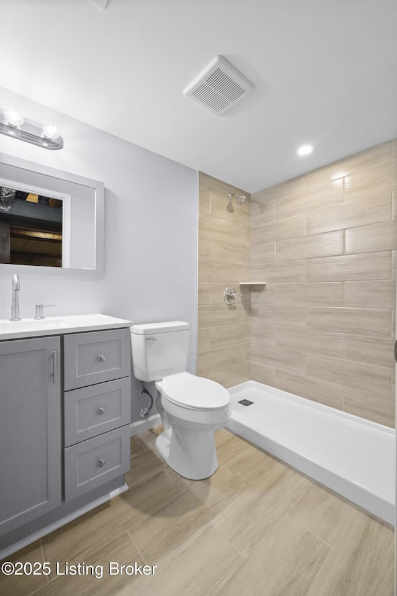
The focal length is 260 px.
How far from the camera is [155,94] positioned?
4.91 feet

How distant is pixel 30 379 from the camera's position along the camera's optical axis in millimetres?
1097

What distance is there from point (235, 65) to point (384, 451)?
252 cm

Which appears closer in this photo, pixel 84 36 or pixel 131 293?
pixel 84 36

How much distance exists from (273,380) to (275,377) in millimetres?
33

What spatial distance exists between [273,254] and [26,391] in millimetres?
2341

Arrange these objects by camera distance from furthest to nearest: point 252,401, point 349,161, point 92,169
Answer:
point 252,401 > point 349,161 > point 92,169

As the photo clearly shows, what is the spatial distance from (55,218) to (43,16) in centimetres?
90

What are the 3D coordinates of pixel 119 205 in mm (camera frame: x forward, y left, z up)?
(1897, 583, 683)

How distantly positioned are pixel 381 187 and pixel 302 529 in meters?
2.25

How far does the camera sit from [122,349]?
4.50ft

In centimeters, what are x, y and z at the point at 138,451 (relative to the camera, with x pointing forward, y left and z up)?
(177, 41, -106)

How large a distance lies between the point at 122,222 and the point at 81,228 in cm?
31

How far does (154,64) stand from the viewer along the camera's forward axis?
131 cm

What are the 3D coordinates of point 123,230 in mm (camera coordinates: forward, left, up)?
(1922, 558, 507)

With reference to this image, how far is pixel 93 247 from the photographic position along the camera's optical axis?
1.76 meters

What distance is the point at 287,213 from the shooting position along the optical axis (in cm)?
254

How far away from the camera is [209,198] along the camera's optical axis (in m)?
2.46

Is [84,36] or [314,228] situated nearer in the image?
[84,36]

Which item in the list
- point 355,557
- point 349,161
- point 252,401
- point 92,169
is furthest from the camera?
point 252,401

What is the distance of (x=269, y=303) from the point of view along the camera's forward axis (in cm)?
271

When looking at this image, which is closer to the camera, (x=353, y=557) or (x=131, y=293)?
(x=353, y=557)

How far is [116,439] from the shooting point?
53.6 inches
